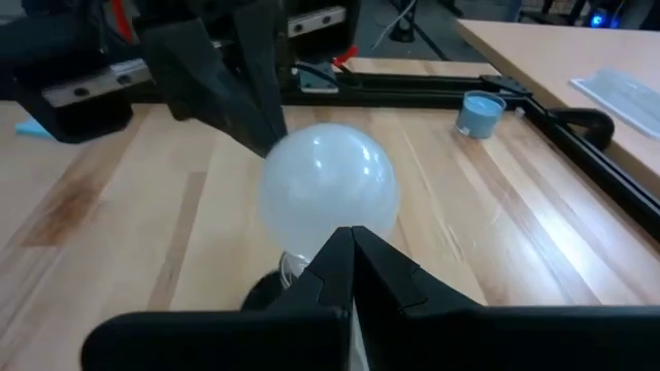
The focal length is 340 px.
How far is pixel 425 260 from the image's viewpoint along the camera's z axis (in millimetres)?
278

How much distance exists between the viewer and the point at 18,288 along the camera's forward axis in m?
0.233

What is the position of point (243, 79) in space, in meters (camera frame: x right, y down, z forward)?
(-0.042, -0.051, 0.165)

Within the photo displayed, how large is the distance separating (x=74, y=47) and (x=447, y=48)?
314.6cm

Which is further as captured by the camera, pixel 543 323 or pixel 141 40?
pixel 141 40

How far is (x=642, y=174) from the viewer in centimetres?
39.3

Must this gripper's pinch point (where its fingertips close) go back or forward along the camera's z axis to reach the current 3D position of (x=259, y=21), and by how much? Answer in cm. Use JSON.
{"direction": "forward", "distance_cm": 5.5}

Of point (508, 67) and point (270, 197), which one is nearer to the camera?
point (270, 197)

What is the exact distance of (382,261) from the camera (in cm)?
8.0

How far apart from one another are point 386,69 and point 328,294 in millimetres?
569

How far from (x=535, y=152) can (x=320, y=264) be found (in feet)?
1.411

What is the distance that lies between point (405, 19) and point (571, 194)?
129.10 inches

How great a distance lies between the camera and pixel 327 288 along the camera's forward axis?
2.59 inches

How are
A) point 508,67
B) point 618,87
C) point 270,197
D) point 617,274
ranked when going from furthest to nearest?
point 508,67 → point 618,87 → point 617,274 → point 270,197

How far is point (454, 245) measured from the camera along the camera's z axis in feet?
0.957

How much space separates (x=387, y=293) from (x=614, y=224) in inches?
14.67

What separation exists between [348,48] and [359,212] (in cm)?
15.4

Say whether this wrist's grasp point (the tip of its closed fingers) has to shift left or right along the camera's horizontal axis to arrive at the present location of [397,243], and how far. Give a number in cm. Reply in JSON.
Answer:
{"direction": "right", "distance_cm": 4.9}

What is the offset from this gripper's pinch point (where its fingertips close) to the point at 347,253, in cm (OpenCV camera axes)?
(-0.6, -0.1, -2.5)

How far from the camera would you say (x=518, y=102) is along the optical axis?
0.488 metres

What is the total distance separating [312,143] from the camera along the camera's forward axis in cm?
12.3

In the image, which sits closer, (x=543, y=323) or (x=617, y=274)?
(x=543, y=323)

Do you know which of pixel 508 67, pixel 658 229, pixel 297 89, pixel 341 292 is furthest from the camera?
pixel 508 67

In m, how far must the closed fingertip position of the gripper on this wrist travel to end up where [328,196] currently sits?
0.019

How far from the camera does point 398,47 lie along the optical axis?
2.892 meters

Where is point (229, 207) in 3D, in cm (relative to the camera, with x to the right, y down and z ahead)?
(-9.0, 2.3, 30.7)

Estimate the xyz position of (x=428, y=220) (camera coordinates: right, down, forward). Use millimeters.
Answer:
(93, 35, 312)
